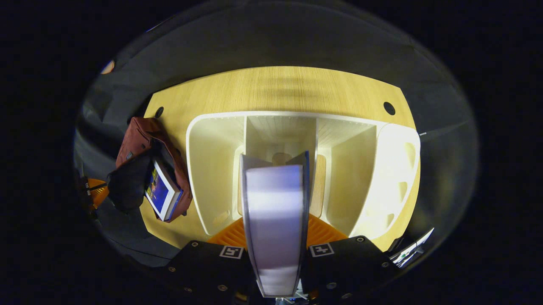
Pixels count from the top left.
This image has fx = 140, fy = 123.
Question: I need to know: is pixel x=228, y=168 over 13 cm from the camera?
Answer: Yes.

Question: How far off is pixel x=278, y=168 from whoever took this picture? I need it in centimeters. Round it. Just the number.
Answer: 8

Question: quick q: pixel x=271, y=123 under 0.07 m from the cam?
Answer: No.

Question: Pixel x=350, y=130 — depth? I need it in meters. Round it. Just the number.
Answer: 0.16

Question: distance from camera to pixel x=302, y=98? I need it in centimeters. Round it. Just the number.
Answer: 33

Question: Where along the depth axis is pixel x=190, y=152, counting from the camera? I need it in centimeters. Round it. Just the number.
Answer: 17

